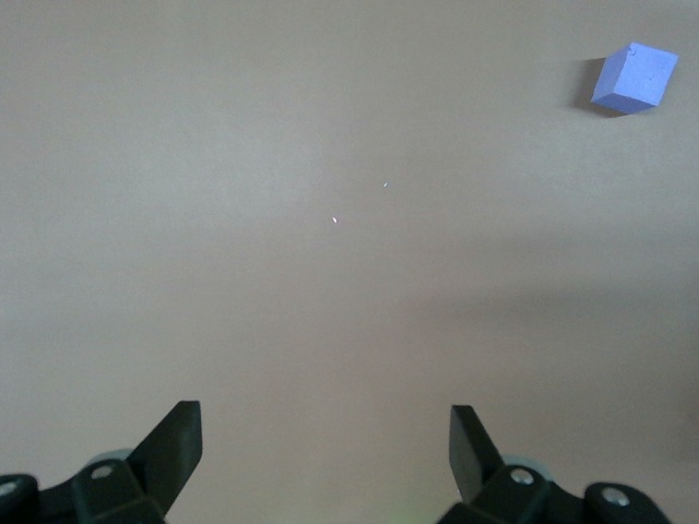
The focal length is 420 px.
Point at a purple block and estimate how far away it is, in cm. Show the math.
Location: (635, 75)
Endpoints: (603, 67), (664, 89)
Size in the image = √((664 - 603)² + (89 - 67)²) = 65 px
True size ≈ 7.9 cm
Distance from the camera = focal length · true size / size in the image = 420 · 7.9 / 65 = 51.0 cm
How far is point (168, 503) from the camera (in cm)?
13.3
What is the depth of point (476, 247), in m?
0.624
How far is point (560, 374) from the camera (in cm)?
64.8
